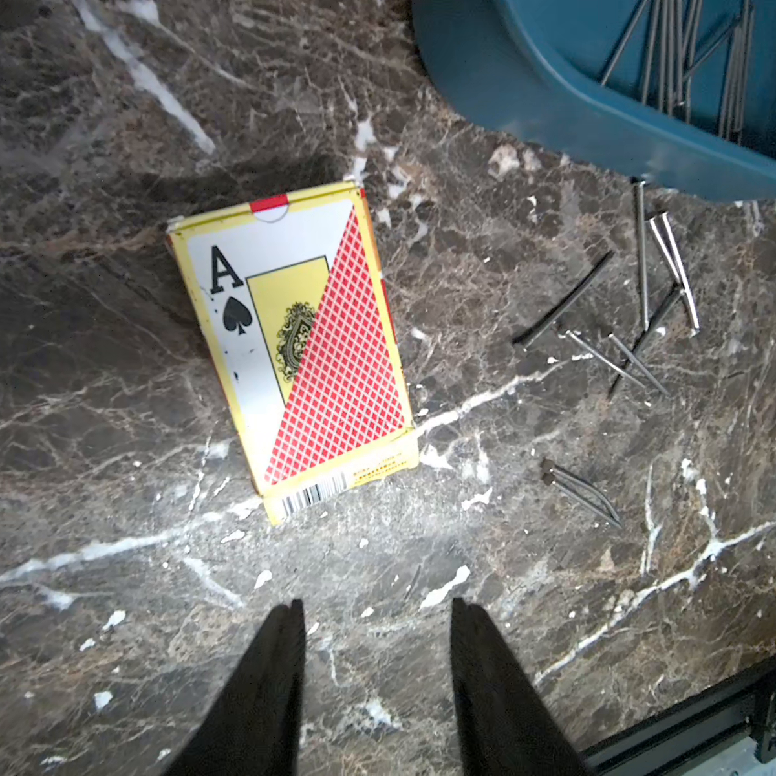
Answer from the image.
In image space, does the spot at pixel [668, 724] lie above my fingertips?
No.

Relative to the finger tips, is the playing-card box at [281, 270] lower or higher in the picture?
In the picture, the playing-card box at [281, 270] appears higher than the finger tips.

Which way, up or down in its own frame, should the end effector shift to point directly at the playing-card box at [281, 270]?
Go up.

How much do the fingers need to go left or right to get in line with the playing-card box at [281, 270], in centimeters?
Estimate: 3.3 centimeters to the left.

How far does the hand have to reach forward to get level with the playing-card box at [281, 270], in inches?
Approximately 3.3 inches.

